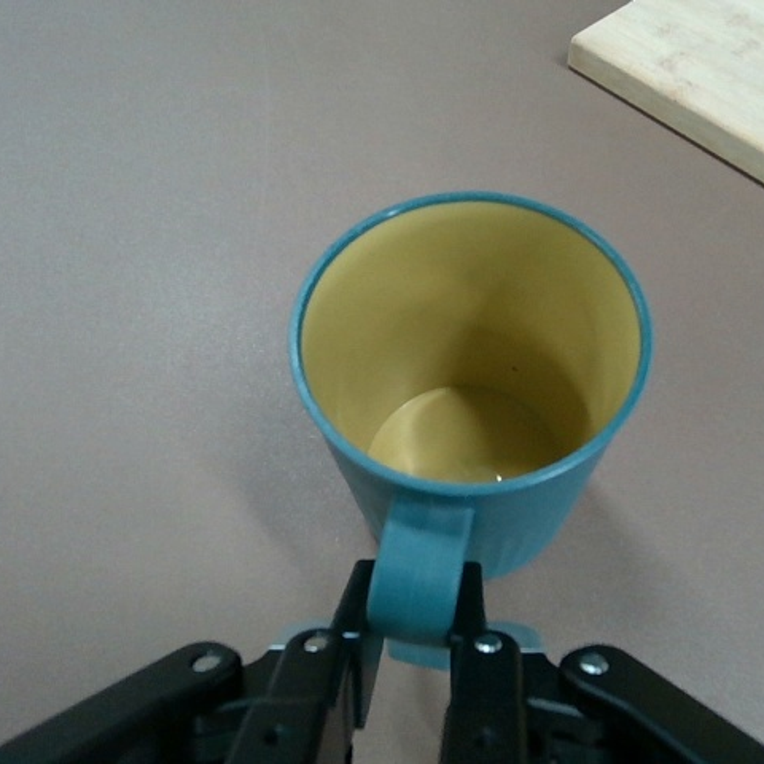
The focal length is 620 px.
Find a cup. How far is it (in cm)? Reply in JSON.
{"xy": [475, 366], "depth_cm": 22.2}
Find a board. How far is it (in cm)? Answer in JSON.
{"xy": [736, 89], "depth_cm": 31.0}
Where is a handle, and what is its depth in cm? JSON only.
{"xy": [419, 565], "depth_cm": 12.6}
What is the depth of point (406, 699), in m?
0.188
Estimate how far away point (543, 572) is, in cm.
20.7
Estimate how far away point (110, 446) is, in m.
0.228
